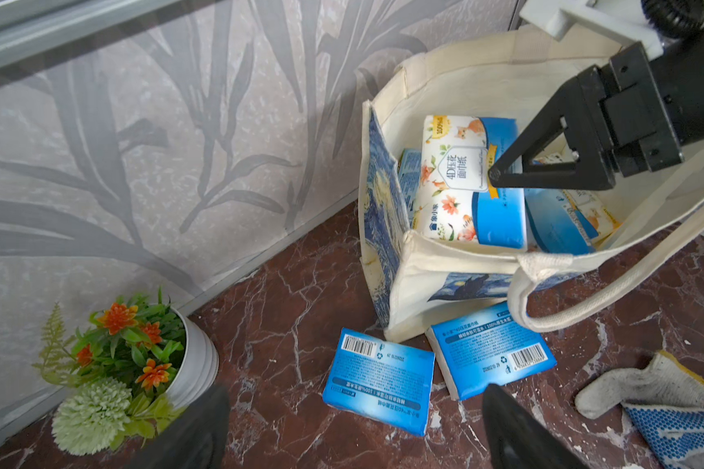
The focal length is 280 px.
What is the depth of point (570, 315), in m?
0.311
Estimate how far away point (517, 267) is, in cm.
20.0
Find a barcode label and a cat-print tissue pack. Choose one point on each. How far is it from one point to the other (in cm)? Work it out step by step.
Barcode label: at (527, 356), depth ≈ 35.0 cm
Cat-print tissue pack: at (464, 210), depth ≈ 23.3 cm
Offset across the image ≈ 20.4 cm
Depth offset = 35.0 - 23.3 = 11.7 cm
Distance = sqrt(offset across the image^2 + depth offset^2) = sqrt(20.4^2 + 11.7^2) = 23.5 cm
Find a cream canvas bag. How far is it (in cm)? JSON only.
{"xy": [497, 75], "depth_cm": 35.3}
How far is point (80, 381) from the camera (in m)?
0.290
